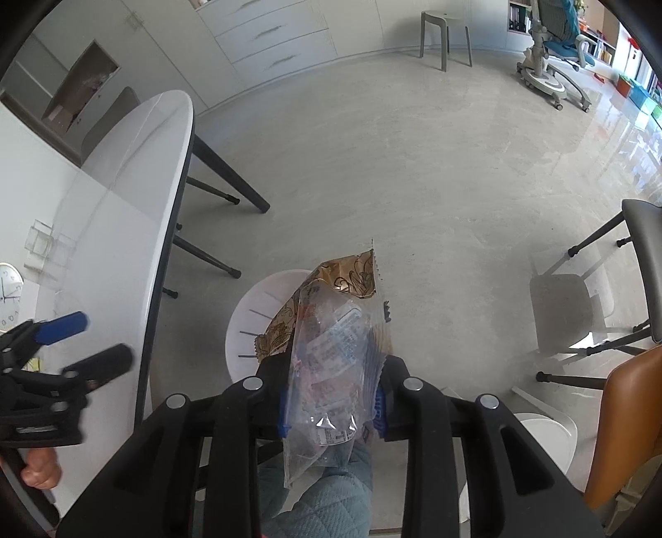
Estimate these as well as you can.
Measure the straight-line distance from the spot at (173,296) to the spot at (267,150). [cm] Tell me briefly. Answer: The spot at (267,150) lies at a distance from the spot at (173,296) of about 96.0 cm.
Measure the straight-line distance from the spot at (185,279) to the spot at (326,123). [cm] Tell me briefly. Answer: The spot at (326,123) lies at a distance from the spot at (185,279) of about 113.9 cm.
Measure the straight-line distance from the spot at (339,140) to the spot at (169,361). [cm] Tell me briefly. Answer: The spot at (169,361) lies at a distance from the spot at (339,140) of about 142.7 cm.
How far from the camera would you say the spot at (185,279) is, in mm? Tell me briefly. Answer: The camera is separated from the spot at (185,279) by 1169 mm.
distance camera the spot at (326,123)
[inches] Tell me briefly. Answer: Looking through the camera, the spot at (326,123) is about 49.7 in away.
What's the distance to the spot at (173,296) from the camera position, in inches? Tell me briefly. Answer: The camera sees the spot at (173,296) at a depth of 45.4 in.
